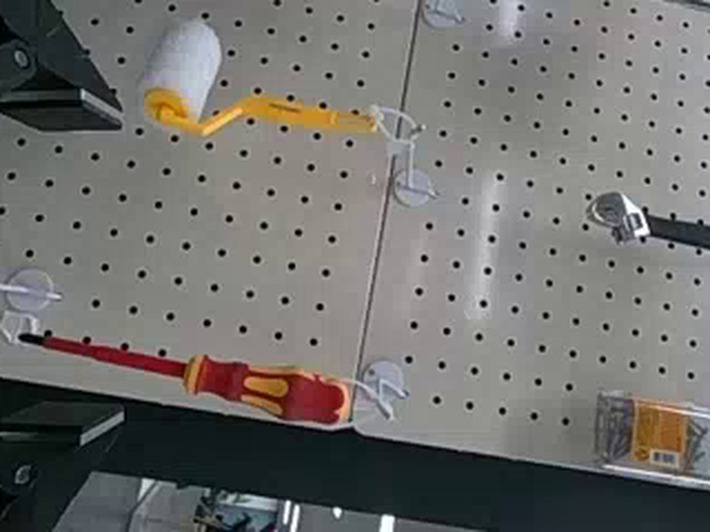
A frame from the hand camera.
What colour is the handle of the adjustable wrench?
The wrench's handle is black.
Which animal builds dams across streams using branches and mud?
The beaver
The hook at <384, 380> — depth?
approximately 15.5 inches
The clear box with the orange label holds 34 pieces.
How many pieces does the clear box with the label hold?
34 pieces
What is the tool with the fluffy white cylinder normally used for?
Rolling paint onto surfaces
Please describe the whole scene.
Several tools hang on a light grey board full of small holes, including a small paint roller, a red and yellow screwdriver and an adjustable wrench. A clear box with an orange label sits at the lower right. Dark gripper parts show at the left edge.
